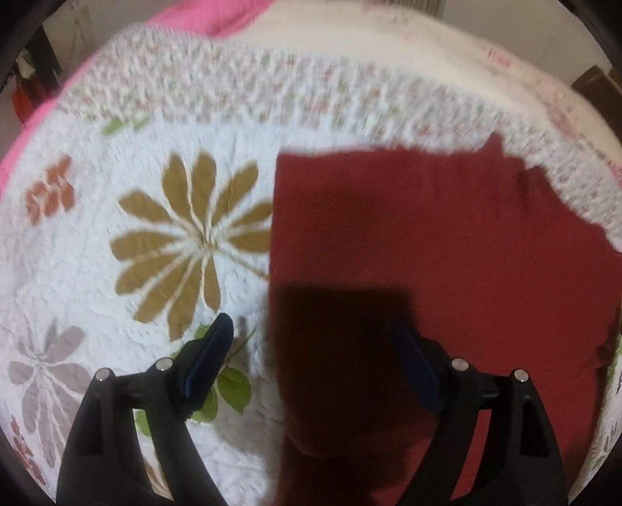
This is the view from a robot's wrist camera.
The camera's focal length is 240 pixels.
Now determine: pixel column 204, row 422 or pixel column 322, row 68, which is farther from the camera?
Pixel column 322, row 68

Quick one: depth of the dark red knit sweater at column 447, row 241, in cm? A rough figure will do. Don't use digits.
Twelve centimetres

